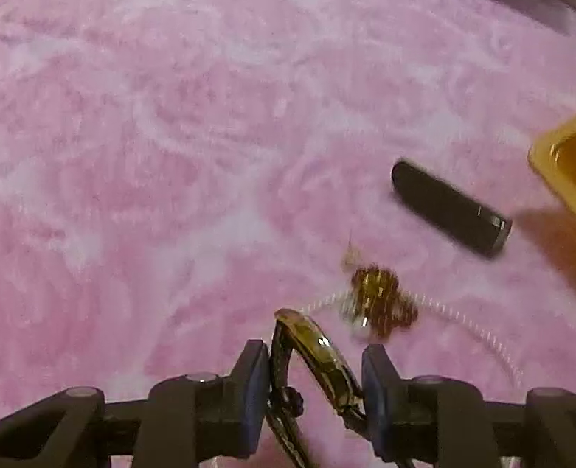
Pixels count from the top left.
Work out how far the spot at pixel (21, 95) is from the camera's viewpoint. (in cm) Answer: 37.6cm.
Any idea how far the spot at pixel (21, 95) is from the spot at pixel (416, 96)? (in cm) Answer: 30.4cm.
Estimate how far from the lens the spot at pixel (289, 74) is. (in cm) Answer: 41.7cm.
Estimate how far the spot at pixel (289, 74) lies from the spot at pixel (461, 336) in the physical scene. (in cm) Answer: 26.0cm.
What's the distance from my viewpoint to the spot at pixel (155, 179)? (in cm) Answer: 31.3cm.
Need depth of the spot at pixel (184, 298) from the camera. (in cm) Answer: 24.5cm.
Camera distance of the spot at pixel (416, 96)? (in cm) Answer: 40.6cm.
